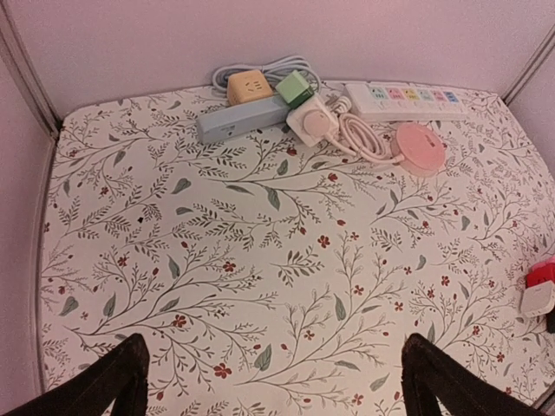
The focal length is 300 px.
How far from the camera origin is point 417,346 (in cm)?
7.9

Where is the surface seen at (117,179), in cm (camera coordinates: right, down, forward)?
(-23.1, -3.5, 39.2)

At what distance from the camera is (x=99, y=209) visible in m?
0.366

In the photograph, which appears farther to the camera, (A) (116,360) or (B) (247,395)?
(B) (247,395)

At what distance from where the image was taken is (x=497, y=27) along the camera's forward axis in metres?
0.462

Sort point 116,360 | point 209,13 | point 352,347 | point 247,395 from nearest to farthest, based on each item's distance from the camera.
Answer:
point 116,360 < point 247,395 < point 352,347 < point 209,13

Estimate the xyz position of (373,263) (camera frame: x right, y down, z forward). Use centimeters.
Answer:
(13.3, 8.1, 38.0)

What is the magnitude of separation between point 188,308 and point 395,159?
37.6 centimetres

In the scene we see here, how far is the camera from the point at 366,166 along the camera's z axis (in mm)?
458

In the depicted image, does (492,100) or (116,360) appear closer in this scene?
(116,360)

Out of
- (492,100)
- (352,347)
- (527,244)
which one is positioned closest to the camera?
(352,347)

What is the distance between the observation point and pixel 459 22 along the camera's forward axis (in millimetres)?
451

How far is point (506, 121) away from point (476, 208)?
1.284 feet

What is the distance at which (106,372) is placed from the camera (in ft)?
0.209

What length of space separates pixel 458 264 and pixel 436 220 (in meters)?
0.080

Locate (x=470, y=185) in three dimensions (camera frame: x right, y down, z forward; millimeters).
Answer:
(370, -34, 475)

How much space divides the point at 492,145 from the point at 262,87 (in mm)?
538

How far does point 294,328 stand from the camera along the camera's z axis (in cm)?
32.9

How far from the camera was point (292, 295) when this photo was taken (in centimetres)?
34.8

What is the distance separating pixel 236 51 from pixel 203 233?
309 mm

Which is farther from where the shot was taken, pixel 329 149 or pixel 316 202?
pixel 329 149

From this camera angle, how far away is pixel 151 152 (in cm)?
42.1

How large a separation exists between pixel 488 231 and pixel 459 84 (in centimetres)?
42.8
